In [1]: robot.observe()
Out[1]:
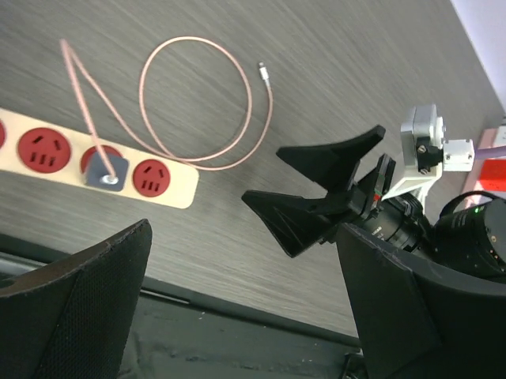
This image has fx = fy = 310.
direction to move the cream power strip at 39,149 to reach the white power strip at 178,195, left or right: right
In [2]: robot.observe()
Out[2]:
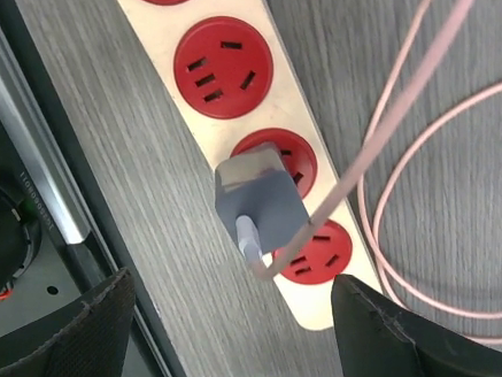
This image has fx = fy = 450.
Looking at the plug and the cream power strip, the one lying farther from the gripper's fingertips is the cream power strip.
